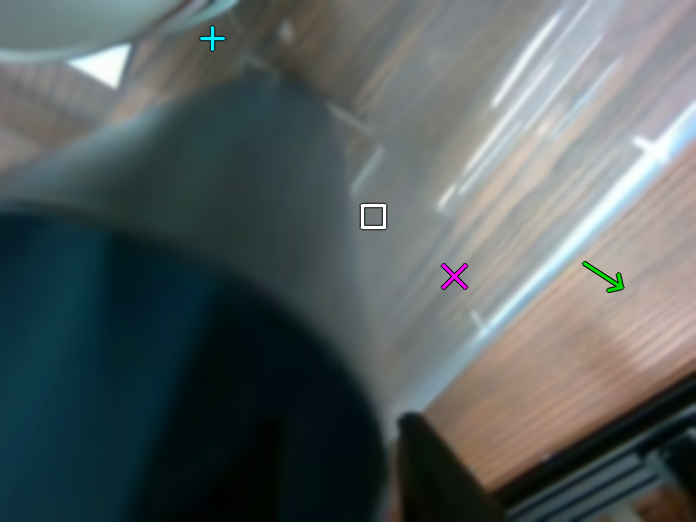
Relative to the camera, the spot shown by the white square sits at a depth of 10 in.
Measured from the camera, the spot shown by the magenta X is 11 in away.
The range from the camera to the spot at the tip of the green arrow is 11 in.
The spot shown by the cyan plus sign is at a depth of 8 in.
